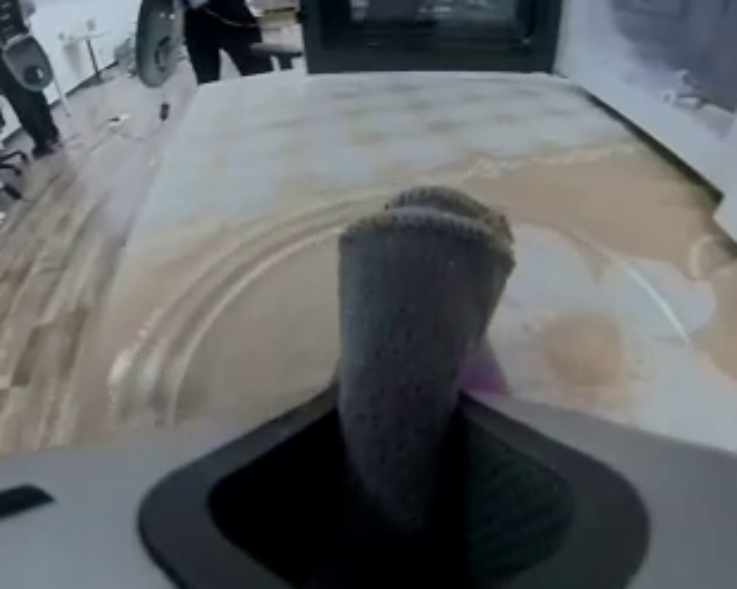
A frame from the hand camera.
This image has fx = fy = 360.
Prompt: Give the pixel coordinates of the folded dark grey cloth. It may not be in the frame, in which case answer "None".
Response: (414,326)

Prompt: Using depth, how far is the surface at (702,390) from the surface at (208,271)? (in inches) Roughly is fine. Number only.
Response: 10

